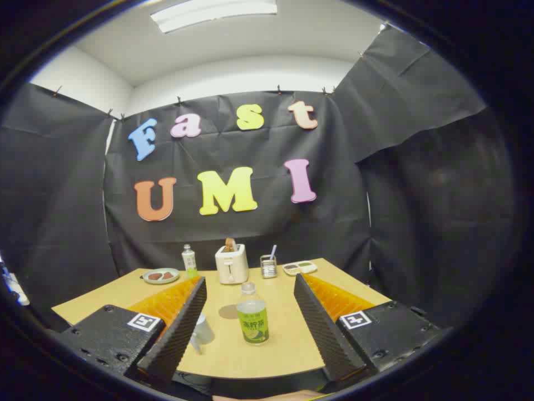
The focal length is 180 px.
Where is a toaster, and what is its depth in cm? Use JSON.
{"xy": [232, 264], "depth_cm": 69.1}
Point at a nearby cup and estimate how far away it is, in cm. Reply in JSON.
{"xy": [203, 332], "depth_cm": 29.1}
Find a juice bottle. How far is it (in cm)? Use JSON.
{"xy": [252, 320], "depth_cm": 26.9}
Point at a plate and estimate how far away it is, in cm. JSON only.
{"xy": [161, 275], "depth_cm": 75.4}
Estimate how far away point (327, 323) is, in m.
0.068
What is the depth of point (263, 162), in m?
1.077
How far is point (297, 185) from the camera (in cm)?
105.8
